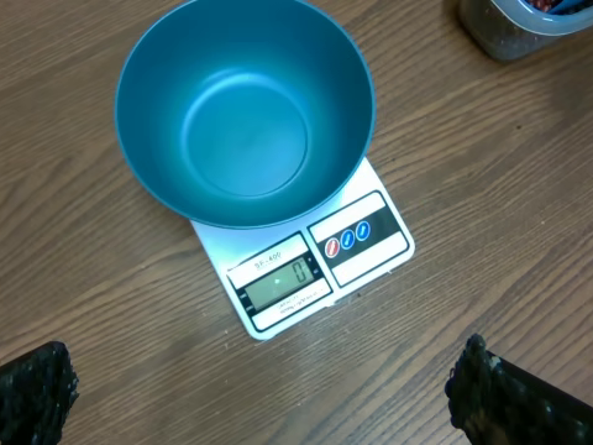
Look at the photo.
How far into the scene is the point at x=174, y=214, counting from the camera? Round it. The point at x=174, y=214 sits about 0.34 m away.
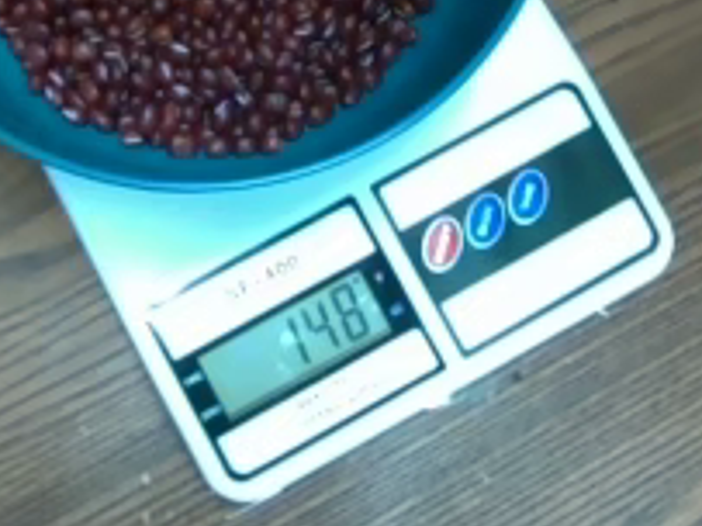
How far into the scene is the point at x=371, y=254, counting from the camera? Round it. The point at x=371, y=254 sits about 0.32 m away.
